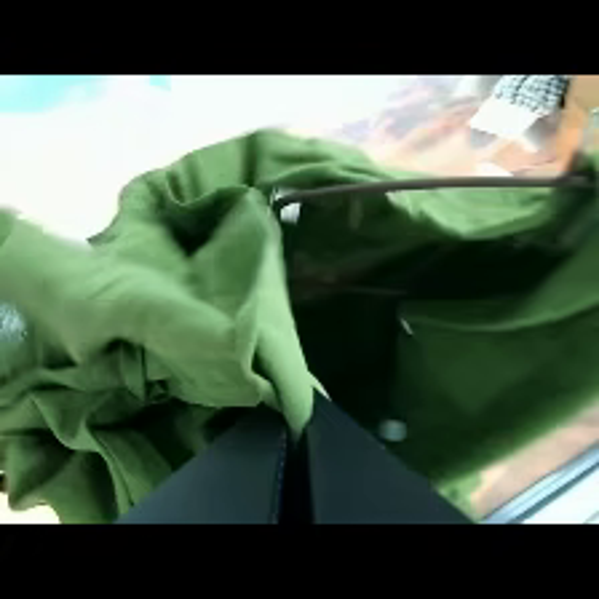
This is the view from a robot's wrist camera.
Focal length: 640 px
Operator: Need depth of point x=244, y=92 from the camera. Give it in cm. No need to be exact.
Robot: 81
Operator: How distant is point x=530, y=161 from point x=455, y=102? Give it in cm. No need to be exact.
Robot: 15
Operator: Is point x=84, y=121 or point x=455, y=102 the nearer one?
Robot: point x=84, y=121
Operator: Guess how far point x=549, y=118 is from the lens. Give it in cm. No need to be exact.
Robot: 103
Operator: Check: point x=506, y=172 nearer than 60cm to camera?
Robot: No.
